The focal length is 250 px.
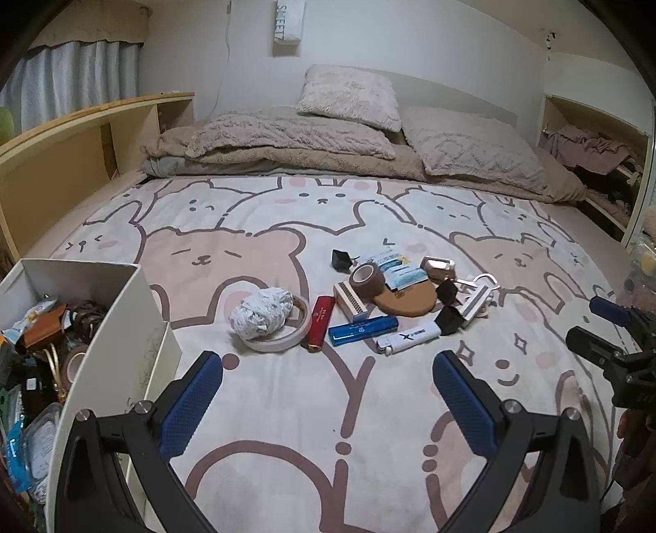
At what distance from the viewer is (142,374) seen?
6.11 inches

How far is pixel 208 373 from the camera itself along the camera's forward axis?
95 mm

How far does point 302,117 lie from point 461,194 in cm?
58.0

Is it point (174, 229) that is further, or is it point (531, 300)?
point (174, 229)

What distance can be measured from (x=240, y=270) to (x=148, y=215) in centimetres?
32.9

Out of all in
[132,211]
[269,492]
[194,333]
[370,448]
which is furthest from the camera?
[132,211]

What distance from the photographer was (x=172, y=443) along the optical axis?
6.1cm

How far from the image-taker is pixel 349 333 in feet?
0.89

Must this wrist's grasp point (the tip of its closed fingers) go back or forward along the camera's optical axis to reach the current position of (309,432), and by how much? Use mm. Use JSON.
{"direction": "forward", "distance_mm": 57}

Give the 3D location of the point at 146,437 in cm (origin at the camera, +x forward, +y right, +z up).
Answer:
(5.0, -5.3, -4.7)

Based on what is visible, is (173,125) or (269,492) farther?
(173,125)

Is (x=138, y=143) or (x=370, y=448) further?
(x=138, y=143)

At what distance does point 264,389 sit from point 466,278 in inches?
13.23

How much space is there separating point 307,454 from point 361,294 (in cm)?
19.9

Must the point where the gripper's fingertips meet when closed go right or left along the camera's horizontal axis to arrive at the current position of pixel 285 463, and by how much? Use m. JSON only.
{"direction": "left", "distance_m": 0.032}

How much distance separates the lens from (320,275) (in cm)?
36.2

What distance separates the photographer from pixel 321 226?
46.4cm

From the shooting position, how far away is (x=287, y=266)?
376 millimetres

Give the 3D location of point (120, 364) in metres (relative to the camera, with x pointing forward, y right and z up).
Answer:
(0.129, -0.147, -0.060)

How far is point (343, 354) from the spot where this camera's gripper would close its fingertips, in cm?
13.5

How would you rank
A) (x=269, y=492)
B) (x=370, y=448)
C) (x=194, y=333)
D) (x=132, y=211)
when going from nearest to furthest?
(x=269, y=492) → (x=370, y=448) → (x=194, y=333) → (x=132, y=211)

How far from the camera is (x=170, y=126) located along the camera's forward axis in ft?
2.90

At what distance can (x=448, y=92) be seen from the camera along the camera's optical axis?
33.90 inches

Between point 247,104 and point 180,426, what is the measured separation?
124.9cm

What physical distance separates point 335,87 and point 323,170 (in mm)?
367

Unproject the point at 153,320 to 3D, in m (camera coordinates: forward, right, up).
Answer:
(0.183, -0.152, -0.035)

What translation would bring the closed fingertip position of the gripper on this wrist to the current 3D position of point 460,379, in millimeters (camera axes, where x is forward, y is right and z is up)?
(-48, 53, -4)
